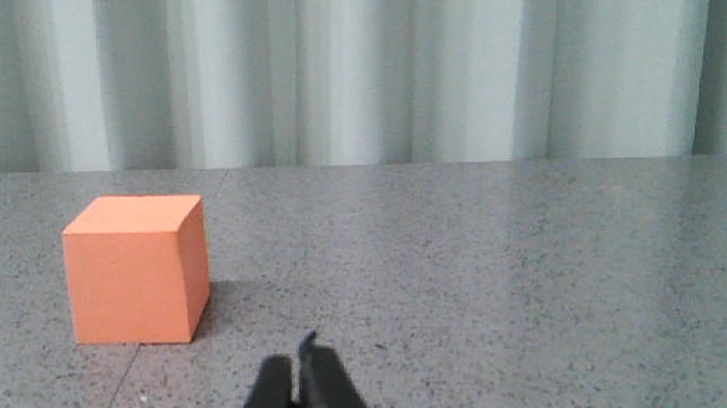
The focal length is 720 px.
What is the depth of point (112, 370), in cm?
35.3
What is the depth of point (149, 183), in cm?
66.6
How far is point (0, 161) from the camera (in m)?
0.740
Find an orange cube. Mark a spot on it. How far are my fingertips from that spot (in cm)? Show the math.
Where the fingertips would meet: at (305, 405), depth ≈ 11.7 cm
Orange cube: at (133, 249), depth ≈ 36.2 cm
Forward = object depth - fingertip depth = 36.2 - 11.7 = 24.5 cm
Right of the fingertips ≈ -8.0 cm
Down from the fingertips ≈ -1.1 cm
Straight-line distance = √(forward² + right² + down²) = √(24.5² + (-8.0)² + (-1.1)²) = 25.8 cm
